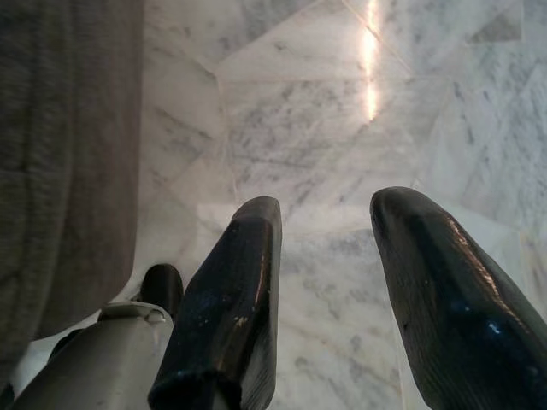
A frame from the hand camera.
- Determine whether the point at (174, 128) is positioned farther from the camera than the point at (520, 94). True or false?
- False.
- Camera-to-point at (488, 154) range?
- 803 millimetres.
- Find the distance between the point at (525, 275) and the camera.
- 793 millimetres.
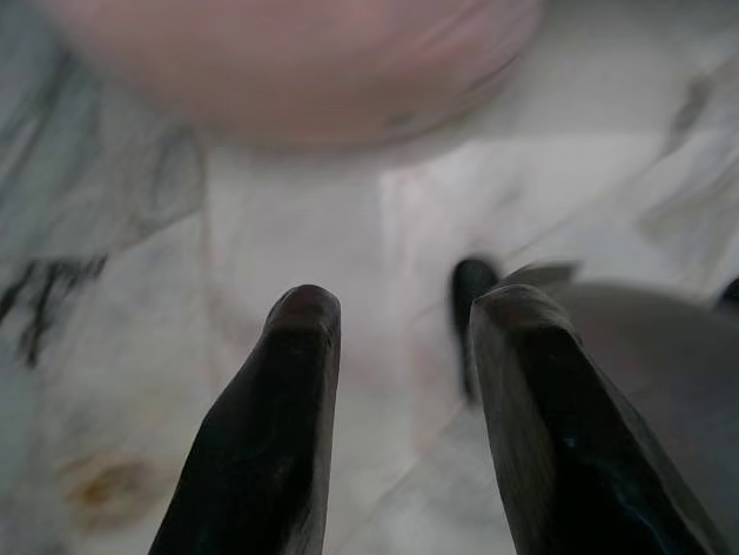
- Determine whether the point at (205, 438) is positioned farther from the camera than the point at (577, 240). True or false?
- False.
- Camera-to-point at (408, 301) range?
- 627 millimetres.
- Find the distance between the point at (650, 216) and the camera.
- 586 millimetres.
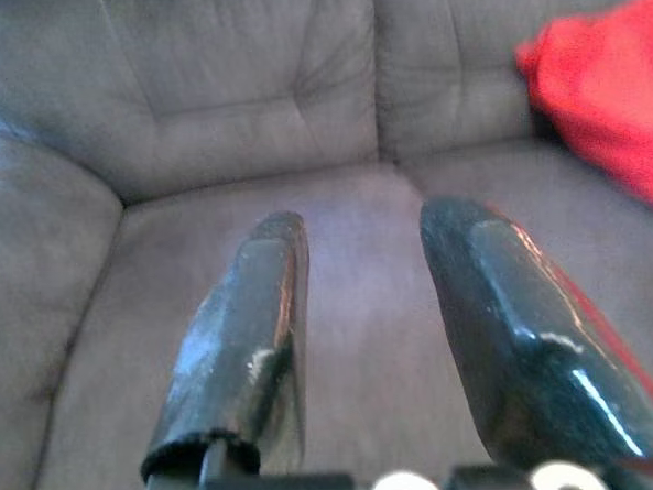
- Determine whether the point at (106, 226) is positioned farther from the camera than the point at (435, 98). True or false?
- False.
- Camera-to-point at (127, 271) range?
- 578 millimetres.
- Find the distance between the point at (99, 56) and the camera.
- 624 millimetres.
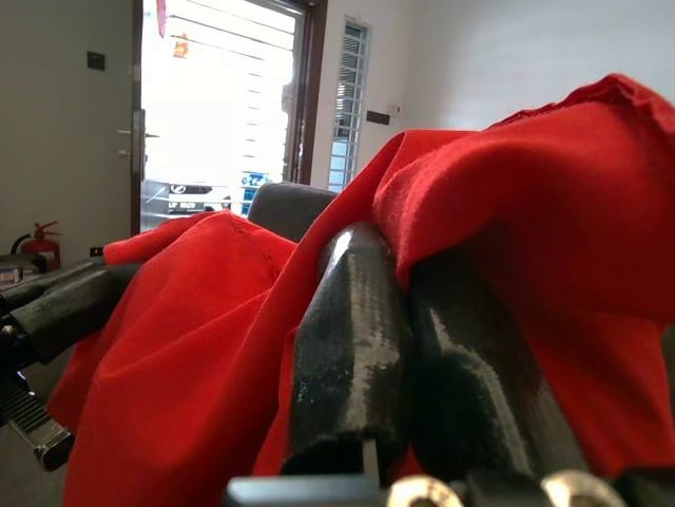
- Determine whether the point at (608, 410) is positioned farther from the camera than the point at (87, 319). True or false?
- False.
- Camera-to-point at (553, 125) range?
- 64 millimetres.
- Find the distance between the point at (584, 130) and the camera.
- 62 millimetres.
